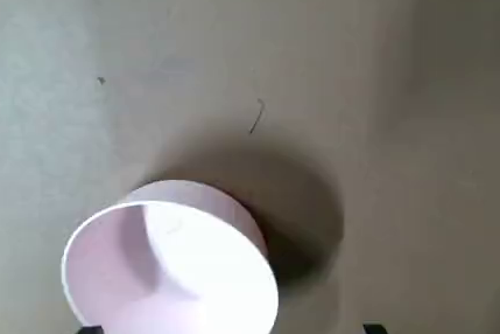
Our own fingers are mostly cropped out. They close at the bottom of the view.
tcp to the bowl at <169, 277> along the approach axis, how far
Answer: About 14.5 cm.
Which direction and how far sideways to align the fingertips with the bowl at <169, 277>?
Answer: Left 5.4 cm.
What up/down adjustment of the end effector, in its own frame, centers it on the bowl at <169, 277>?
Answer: Down 3.3 cm.
